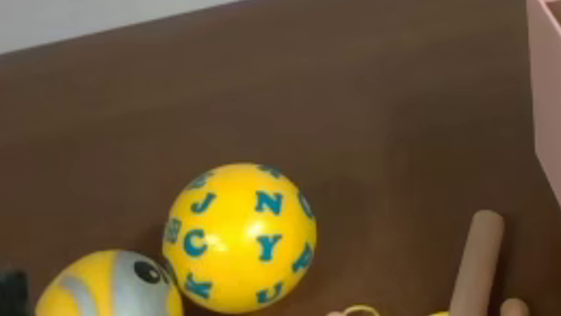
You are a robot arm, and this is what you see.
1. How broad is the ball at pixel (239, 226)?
6.0 cm
